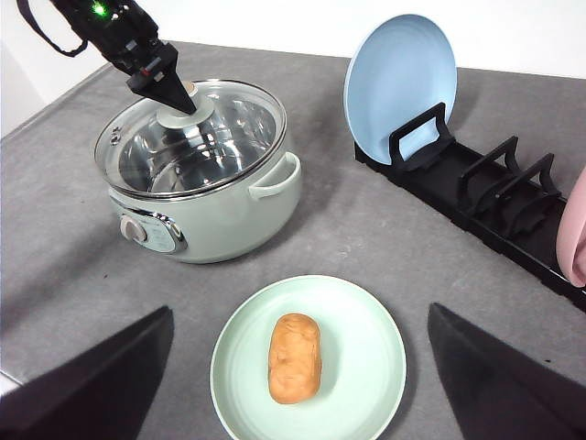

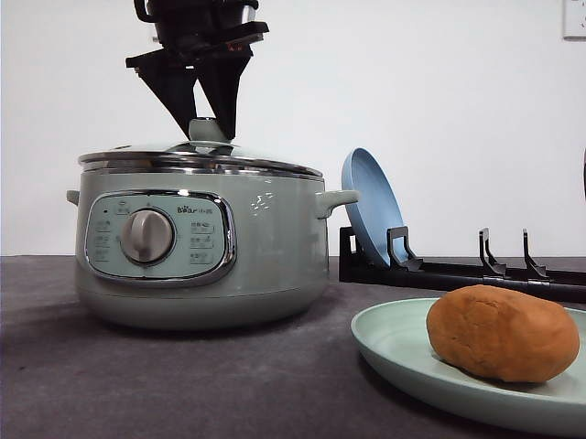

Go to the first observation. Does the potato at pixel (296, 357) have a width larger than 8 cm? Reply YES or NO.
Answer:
NO
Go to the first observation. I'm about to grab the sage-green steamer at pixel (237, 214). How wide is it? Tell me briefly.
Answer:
roughly 21.0 cm
